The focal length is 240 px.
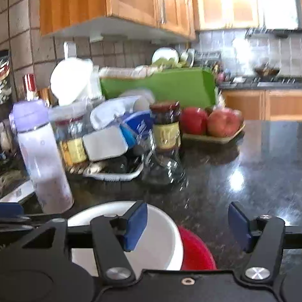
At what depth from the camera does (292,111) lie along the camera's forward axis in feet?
7.702

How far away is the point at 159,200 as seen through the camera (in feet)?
1.301

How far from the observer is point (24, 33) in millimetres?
817

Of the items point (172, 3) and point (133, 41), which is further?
point (133, 41)

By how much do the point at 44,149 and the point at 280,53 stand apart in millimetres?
3211

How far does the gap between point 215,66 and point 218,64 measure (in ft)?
0.445

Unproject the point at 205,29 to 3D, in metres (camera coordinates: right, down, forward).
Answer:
(0.610, -1.485, 2.570)

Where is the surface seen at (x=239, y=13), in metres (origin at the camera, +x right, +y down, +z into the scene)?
(0.999, -1.645, 2.340)

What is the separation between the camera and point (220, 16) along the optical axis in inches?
95.70

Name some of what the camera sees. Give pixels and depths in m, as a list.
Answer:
- white bowl [162, 234]: 0.184 m
- red bowl [198, 252]: 0.236 m

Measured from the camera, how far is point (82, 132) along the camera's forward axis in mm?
509

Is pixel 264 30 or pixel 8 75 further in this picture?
pixel 264 30

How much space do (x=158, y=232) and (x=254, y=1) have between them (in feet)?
9.788

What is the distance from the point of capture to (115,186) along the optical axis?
18.25 inches

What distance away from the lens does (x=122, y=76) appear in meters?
0.774

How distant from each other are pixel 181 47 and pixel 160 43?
691 mm

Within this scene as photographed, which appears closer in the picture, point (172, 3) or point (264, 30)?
point (172, 3)

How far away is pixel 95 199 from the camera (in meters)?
0.429
